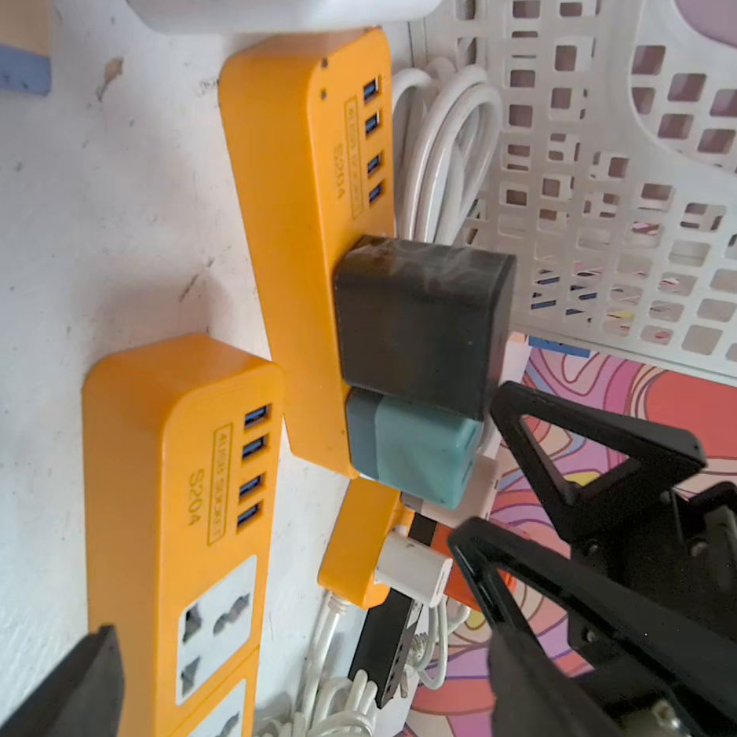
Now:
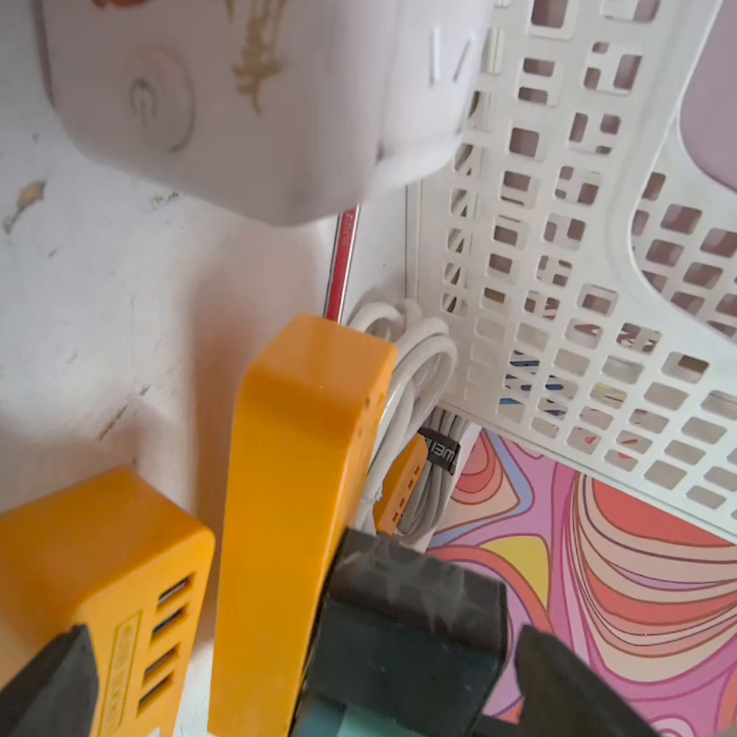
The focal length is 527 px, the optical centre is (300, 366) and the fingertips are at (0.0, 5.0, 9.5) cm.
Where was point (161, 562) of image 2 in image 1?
[242, 381]
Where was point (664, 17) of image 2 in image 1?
out of view
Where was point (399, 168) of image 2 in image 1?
out of view
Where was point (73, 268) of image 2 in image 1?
[147, 138]
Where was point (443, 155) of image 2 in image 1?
out of view
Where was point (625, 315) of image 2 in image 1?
[638, 175]
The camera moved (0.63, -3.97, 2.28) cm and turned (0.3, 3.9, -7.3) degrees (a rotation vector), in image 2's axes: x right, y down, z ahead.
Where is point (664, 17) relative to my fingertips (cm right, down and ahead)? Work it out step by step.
Match in image 1: out of view, so can't triangulate
Estimated depth ≈ 14.8 cm
Right of the camera ≈ 10.3 cm
Down from the camera ≈ -9.2 cm
Offset = (right, down, depth) - fingertips = (10.3, -9.2, 14.8) - (0.0, 5.0, 9.5) = (10.3, -14.2, 5.3) cm
Between the fingers? no
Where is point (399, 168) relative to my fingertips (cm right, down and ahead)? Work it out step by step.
Match in image 1: out of view, so can't triangulate
Estimated depth ≈ 8.6 cm
Right of the camera ≈ 1.6 cm
Down from the camera ≈ -3.0 cm
Offset = (right, down, depth) - fingertips = (1.6, -3.0, 8.6) - (0.0, 5.0, 9.5) = (1.6, -8.0, -0.9) cm
Between the fingers? no
